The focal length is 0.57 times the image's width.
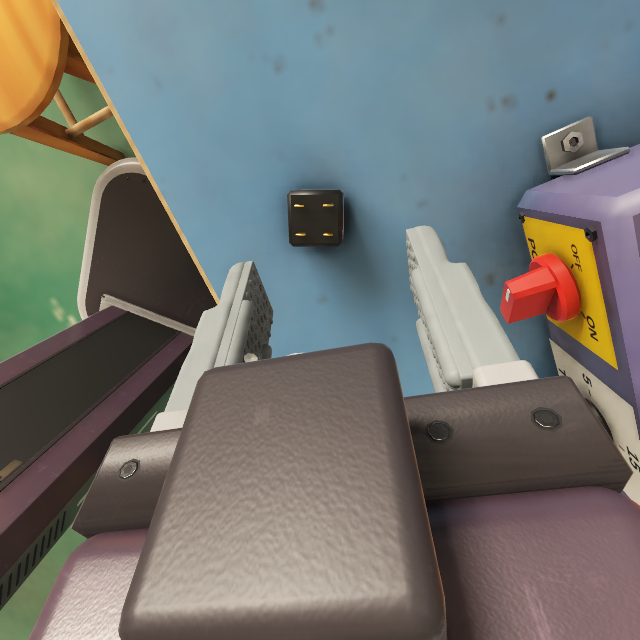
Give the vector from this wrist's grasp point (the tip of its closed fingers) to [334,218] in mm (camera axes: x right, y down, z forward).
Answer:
(1, -32, 33)

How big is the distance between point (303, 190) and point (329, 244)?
0.03 m

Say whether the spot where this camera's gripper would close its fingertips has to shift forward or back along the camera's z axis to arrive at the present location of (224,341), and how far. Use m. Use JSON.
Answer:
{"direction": "back", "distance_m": 0.041}

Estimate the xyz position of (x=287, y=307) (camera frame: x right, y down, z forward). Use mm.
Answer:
(-20, -8, 236)

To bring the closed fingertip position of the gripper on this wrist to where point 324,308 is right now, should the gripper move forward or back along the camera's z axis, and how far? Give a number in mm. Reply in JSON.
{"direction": "forward", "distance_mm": 78}

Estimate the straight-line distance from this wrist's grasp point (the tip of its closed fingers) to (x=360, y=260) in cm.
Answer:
6.9

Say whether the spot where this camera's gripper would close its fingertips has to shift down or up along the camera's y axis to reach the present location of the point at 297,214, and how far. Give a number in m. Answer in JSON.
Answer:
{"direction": "up", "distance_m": 0.034}

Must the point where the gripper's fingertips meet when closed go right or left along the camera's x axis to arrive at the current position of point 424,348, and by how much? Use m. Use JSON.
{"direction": "right", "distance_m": 0.029}

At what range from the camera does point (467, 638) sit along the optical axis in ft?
0.15

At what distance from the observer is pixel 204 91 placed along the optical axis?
0.649 ft

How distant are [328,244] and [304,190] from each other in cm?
2.9

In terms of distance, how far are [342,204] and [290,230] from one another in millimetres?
30

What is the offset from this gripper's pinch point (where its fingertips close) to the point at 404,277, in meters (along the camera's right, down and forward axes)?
(0.044, -0.006, 0.066)

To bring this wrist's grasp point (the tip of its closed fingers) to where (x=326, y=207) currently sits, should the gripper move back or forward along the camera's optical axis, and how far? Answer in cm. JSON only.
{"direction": "forward", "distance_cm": 3.1}

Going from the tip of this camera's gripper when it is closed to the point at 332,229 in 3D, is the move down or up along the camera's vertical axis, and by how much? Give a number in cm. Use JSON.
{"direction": "up", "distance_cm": 2.7}

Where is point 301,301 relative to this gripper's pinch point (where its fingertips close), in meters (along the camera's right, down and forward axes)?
(-0.017, 0.008, 0.077)

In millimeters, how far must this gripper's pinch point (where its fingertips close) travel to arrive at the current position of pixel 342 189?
75

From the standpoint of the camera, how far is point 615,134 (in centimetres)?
18.8

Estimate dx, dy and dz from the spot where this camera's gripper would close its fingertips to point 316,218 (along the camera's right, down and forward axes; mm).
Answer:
(-8, -32, 33)

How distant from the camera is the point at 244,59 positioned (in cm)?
19.1
